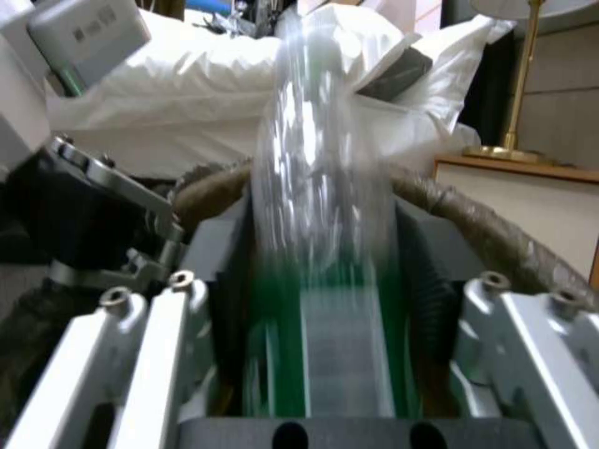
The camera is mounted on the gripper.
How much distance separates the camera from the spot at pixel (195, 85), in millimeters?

536

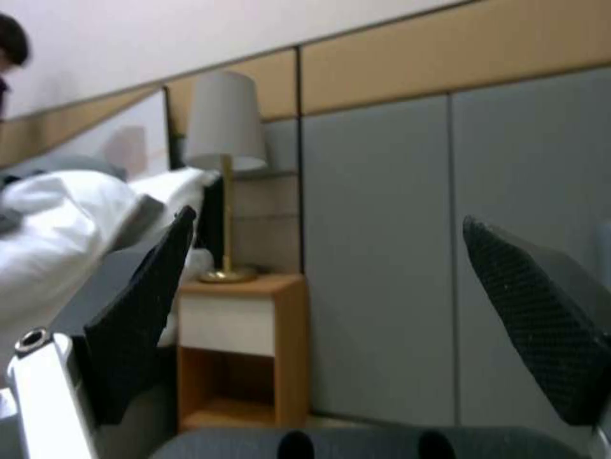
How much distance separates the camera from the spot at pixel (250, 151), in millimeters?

1095

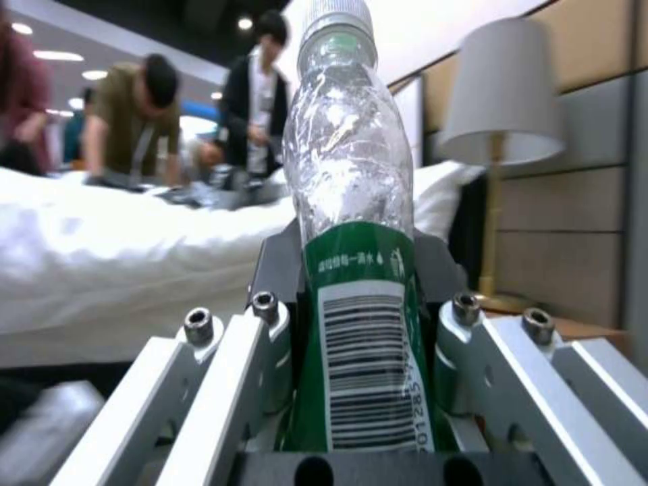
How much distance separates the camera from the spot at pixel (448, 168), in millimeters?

1087

